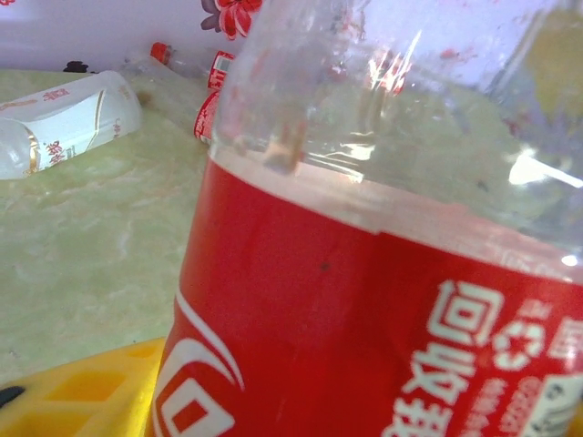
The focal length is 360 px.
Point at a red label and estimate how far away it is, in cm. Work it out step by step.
Position in the image: (223, 58)
Opposite edges: (211, 88), (226, 53)
Apparent size = √((226 - 211)² + (88 - 53)²) = 38 px
Actual size ≈ 4.9 cm
Distance from the camera = focal length × actual size / apparent size = 360 × 4.9 / 38 = 46.4 cm
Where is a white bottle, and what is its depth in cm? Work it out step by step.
Position in the image: (61, 122)
Opposite edges: (53, 87), (74, 155)
Apparent size = √((74 - 53)² + (155 - 87)²) = 71 px
Actual size ≈ 6.8 cm
Distance from the camera = focal length × actual size / apparent size = 360 × 6.8 / 71 = 34.5 cm
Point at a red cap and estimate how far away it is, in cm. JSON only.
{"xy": [160, 50], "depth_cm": 46.4}
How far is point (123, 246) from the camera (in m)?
0.356
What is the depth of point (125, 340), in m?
0.313
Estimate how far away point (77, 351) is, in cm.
29.8
